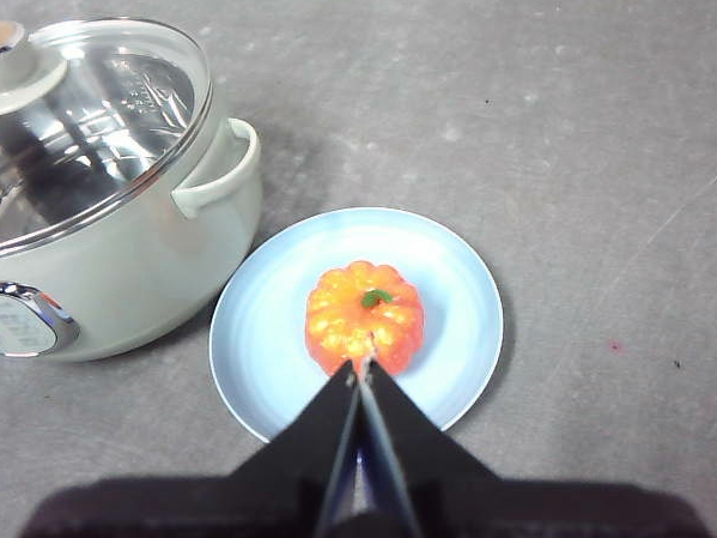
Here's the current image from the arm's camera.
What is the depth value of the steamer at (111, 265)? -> 318 mm.
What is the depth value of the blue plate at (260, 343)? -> 387 mm.
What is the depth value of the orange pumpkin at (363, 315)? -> 330 mm.
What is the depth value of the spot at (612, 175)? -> 441 mm.
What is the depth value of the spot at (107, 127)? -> 451 mm.
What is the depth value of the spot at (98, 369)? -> 398 mm.
